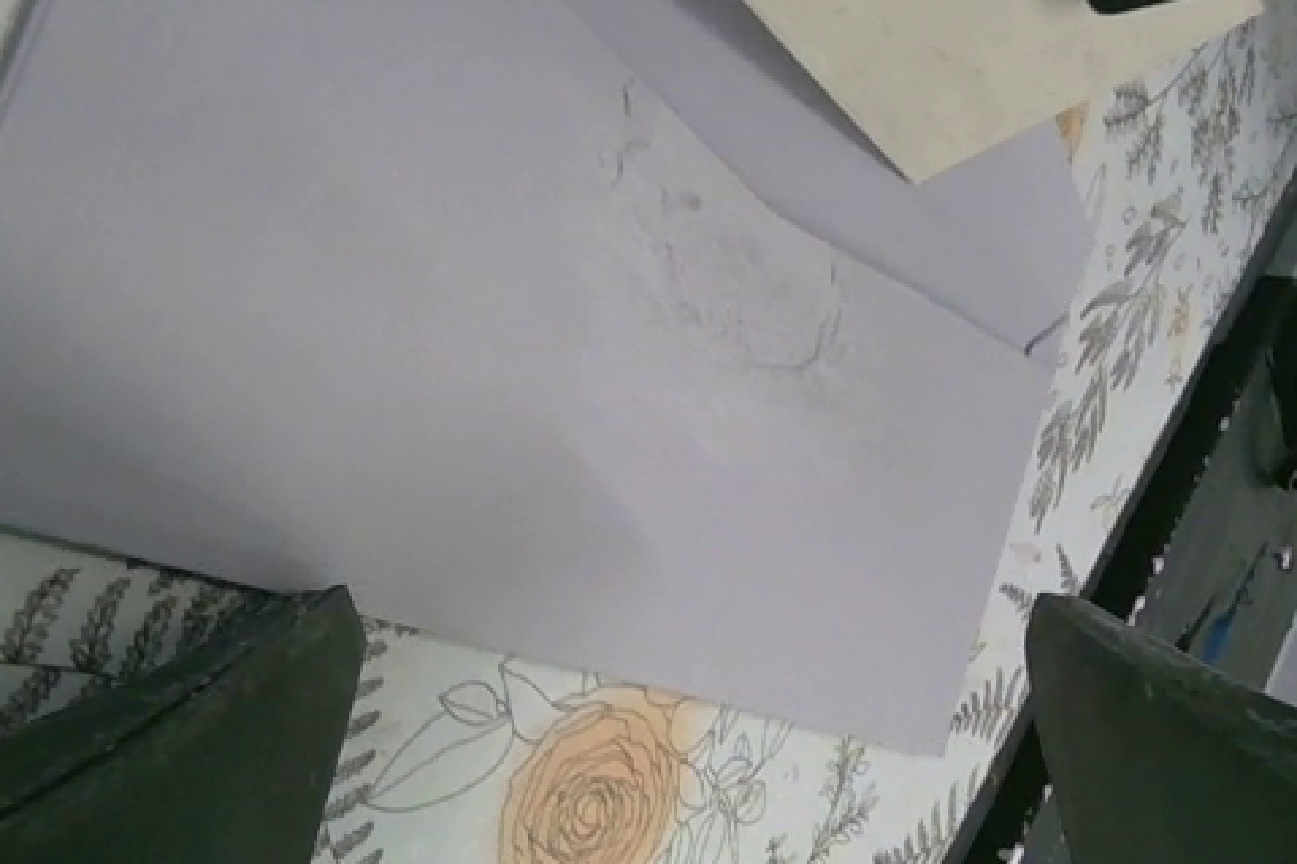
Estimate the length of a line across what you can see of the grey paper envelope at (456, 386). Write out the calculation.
Real size ≈ 8.9 cm
Opposite edges: (391, 618), (563, 8)
Apparent size = √((563 − 391)² + (618 − 8)²) = 634 px
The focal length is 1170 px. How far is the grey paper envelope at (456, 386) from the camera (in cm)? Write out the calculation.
Distance from the camera = focal length × real size / apparent size = 1170 × 8.9 / 634 = 16.4 cm
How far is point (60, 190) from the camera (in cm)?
12.2
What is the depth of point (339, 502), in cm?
15.1
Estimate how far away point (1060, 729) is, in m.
0.135
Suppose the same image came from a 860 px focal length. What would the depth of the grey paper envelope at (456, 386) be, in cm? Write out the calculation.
Distance from the camera = focal length × real size / apparent size = 860 × 8.9 / 634 = 12.1 cm
